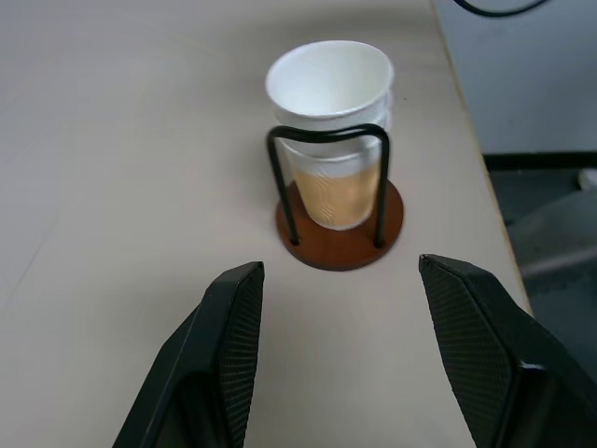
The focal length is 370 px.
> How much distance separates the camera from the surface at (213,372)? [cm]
6.1 cm
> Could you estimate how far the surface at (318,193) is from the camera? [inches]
9.5 in
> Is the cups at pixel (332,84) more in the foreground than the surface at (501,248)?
yes
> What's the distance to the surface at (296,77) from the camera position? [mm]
222 mm
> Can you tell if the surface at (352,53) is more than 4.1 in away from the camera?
yes
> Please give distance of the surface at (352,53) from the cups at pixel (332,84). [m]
0.021 m
